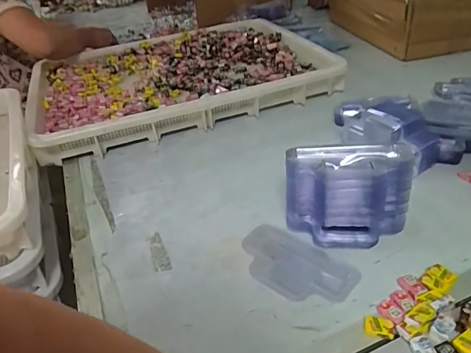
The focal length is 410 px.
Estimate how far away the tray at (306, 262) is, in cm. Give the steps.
Opposite edges: (242, 241), (347, 296)
Actual size ≈ 13.6 cm
Size in pixels = √((347 − 242)² + (296 − 241)²) = 119 px
Distance = focal length × actual size ÷ size in pixels = 410 × 13.6 ÷ 119 = 46.9 cm
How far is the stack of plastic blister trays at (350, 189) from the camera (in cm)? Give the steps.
Opposite edges: (285, 196), (409, 196)
Actual size ≈ 14.7 cm
Size in pixels = 409 − 285 = 124 px
Distance = focal length × actual size ÷ size in pixels = 410 × 14.7 ÷ 124 = 48.6 cm
